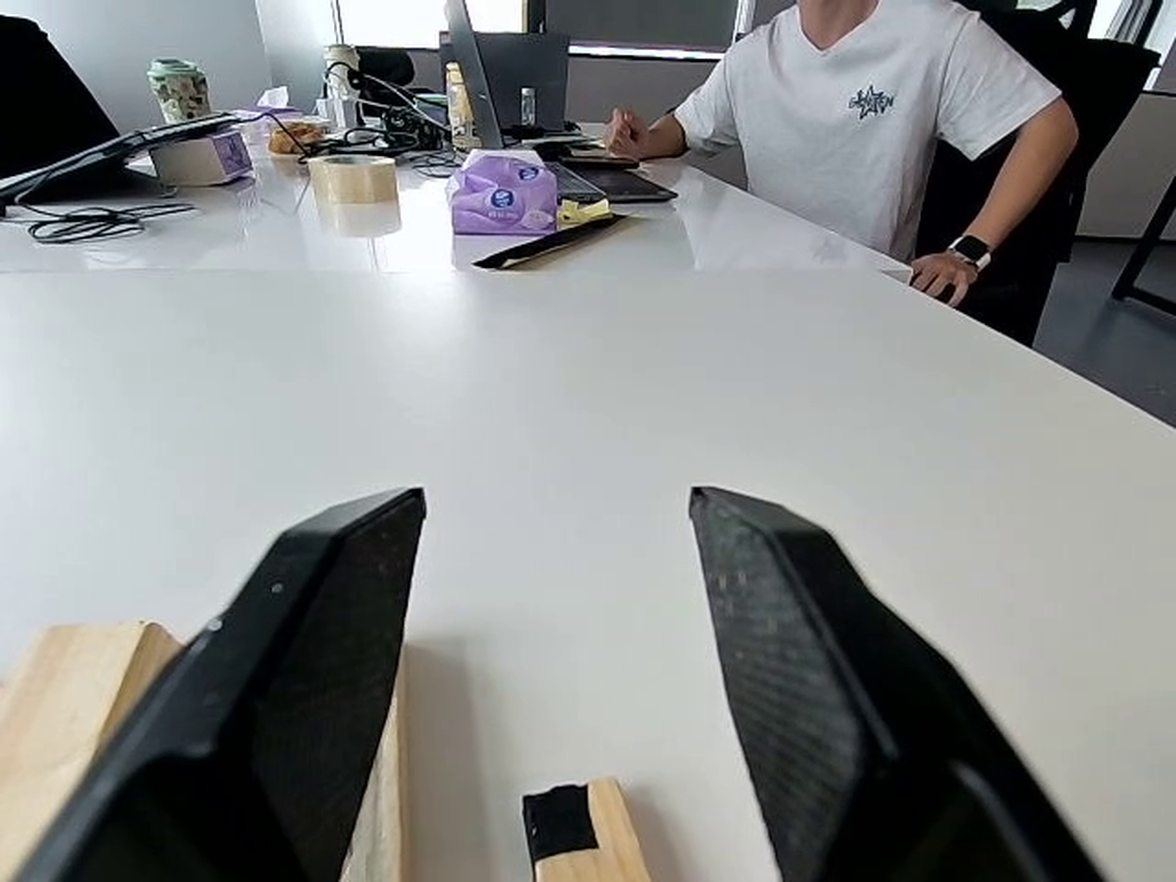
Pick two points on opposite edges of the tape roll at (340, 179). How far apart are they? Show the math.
Physical span ≈ 10.5 cm
Edge pixels: (311, 180), (395, 180)
Span in pixels = 395 - 311 = 84 px
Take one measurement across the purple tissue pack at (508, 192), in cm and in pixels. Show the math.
Physical span ≈ 11.6 cm
Edge pixels: (447, 192), (557, 192)
Span in pixels = 557 - 447 = 110 px
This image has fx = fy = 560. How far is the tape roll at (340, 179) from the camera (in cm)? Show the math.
Depth = focal length × physical span / span in pixels = 560 × 10.5 / 84 = 70.0 cm
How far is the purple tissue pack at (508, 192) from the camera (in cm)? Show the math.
Depth = focal length × physical span / span in pixels = 560 × 11.6 / 110 = 59.1 cm
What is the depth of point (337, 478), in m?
0.247
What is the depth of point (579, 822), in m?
0.126
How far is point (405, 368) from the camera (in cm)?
33.8
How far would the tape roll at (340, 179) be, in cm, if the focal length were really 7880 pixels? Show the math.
Depth = focal length × physical span / span in pixels = 7880 × 10.5 / 84 = 985.0 cm
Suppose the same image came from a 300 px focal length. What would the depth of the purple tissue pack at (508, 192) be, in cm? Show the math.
Depth = focal length × physical span / span in pixels = 300 × 11.6 / 110 = 31.6 cm
